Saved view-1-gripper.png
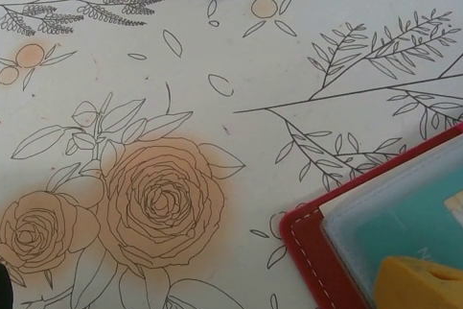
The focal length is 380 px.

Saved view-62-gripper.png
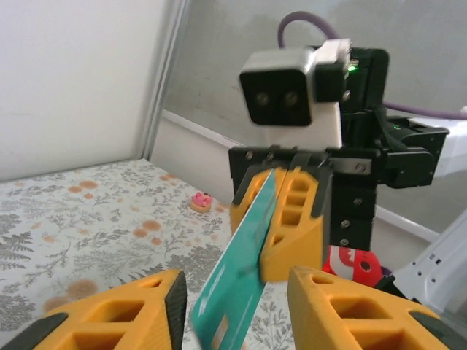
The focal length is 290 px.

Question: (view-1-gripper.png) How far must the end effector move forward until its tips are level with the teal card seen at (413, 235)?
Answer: 0.7 cm

